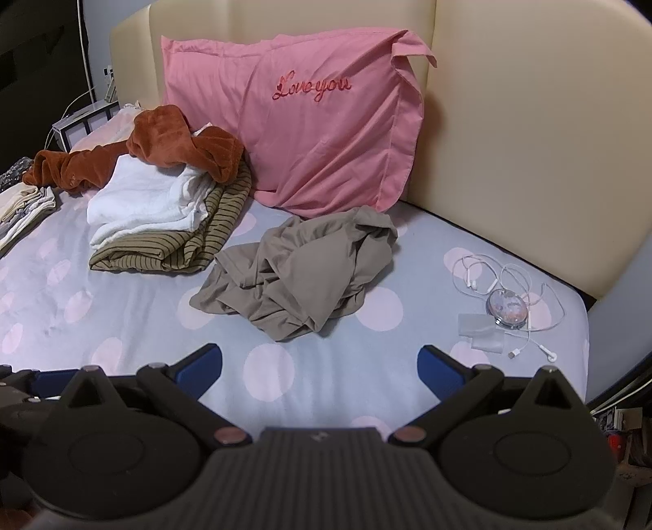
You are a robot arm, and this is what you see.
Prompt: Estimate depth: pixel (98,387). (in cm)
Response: around 6.6 cm

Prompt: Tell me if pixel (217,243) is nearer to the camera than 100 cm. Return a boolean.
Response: true

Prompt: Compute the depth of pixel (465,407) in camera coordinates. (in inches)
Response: around 2.6 in

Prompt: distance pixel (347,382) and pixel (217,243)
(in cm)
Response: around 31.0 cm

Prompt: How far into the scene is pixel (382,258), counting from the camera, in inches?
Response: around 16.7 in

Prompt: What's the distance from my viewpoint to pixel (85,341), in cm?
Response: around 35.9 cm

